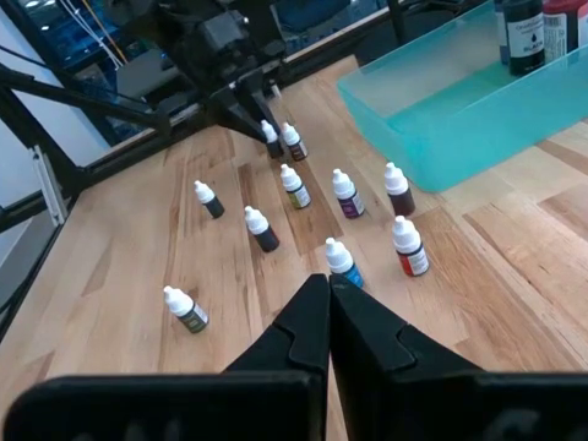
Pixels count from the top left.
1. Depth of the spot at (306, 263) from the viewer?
0.345 meters
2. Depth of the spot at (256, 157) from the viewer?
0.548 meters
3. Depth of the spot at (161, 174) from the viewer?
0.652 meters
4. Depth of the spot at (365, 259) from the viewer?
0.320 meters
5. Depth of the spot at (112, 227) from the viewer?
0.575 meters
